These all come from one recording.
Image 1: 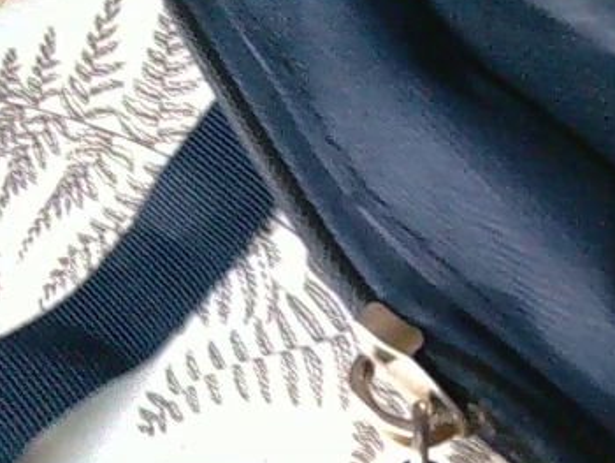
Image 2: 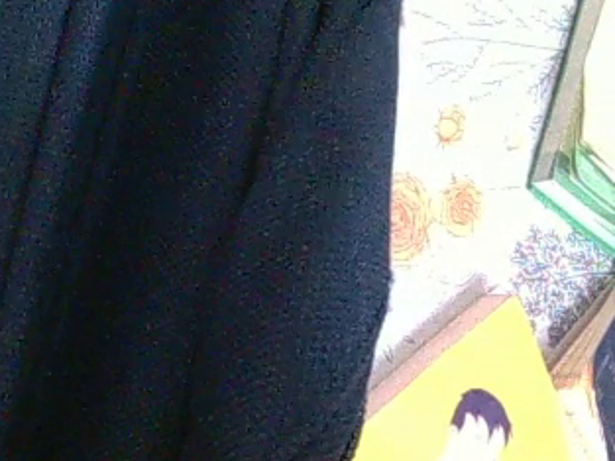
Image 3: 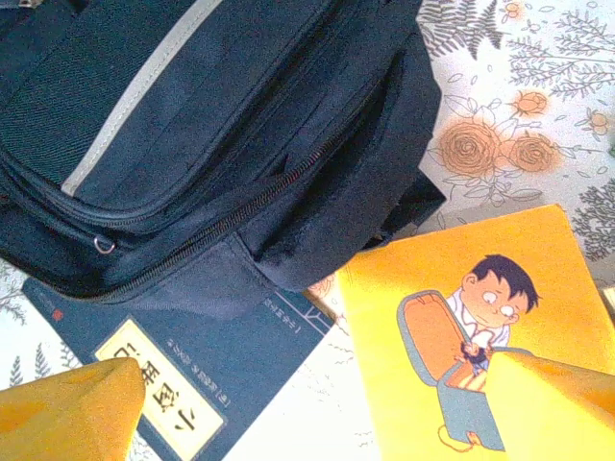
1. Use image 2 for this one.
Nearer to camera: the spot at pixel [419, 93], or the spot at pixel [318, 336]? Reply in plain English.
Looks like the spot at pixel [318, 336].
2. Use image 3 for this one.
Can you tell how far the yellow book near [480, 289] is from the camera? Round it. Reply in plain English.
I'd estimate 9 inches.
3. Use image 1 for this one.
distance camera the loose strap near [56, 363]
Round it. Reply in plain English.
That's 5 inches.
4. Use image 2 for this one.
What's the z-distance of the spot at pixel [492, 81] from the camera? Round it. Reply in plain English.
Close to 15 inches.
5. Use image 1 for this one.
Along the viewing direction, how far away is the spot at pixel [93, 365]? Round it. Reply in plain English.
About 6 inches from the camera.
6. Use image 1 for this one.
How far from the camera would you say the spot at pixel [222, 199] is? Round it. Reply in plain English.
Around 6 inches.
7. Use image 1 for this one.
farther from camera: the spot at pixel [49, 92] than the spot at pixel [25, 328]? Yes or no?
yes
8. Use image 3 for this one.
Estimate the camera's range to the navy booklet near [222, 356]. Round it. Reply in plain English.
Approximately 9 inches.
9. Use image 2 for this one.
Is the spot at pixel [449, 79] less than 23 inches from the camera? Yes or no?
yes
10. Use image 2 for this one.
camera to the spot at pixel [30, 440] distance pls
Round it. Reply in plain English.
Around 4 inches.
